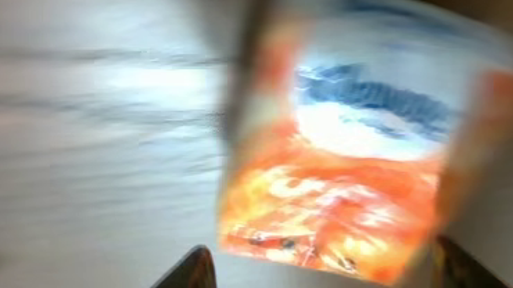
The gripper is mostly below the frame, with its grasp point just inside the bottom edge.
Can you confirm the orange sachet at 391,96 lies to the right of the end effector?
Yep

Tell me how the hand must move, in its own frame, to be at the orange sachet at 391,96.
Right by 1.5 cm, up by 3.8 cm, forward by 0.8 cm

